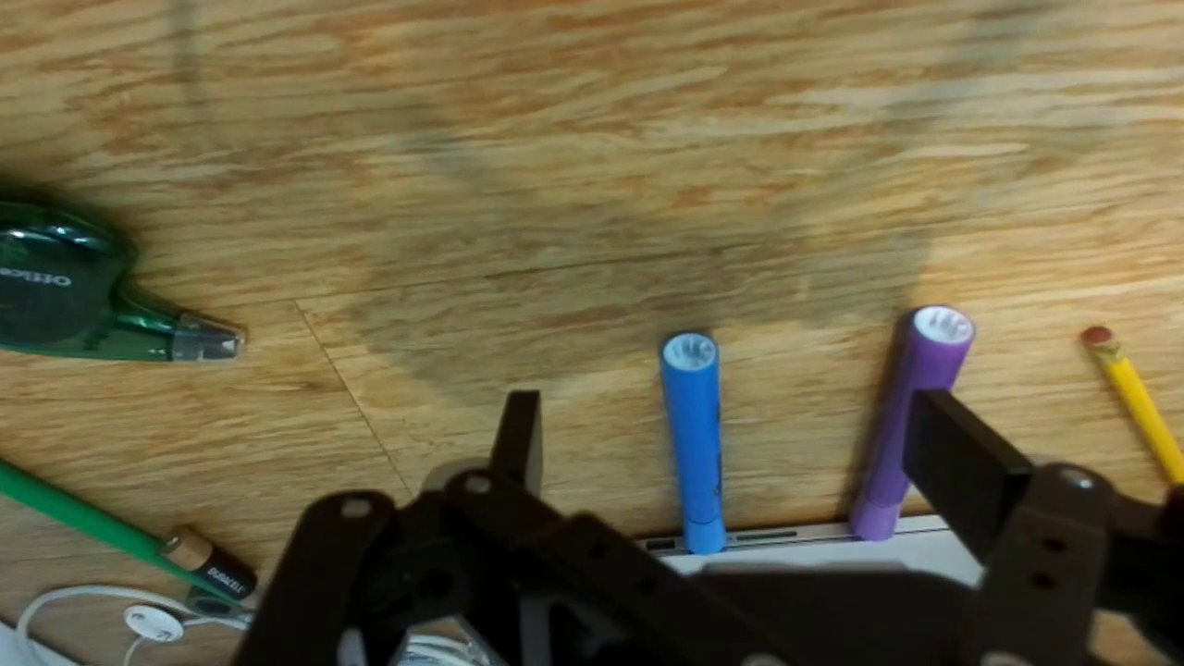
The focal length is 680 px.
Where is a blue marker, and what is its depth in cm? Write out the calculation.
Location: (691, 436)
Opposite edges: (671, 444), (719, 442)
Size in the image = sqrt((719 - 671)^2 + (444 - 442)^2) = 48 px
Actual size ≈ 1.7 cm
Distance = focal length * actual size / size in the image = 680 * 1.7 / 48 = 24.1 cm
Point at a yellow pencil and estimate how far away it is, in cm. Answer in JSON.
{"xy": [1143, 406], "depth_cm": 23.7}
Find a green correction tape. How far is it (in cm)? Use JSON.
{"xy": [55, 286], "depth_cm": 18.4}
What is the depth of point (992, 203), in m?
0.18
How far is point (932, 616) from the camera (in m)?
0.09
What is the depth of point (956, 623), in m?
0.08
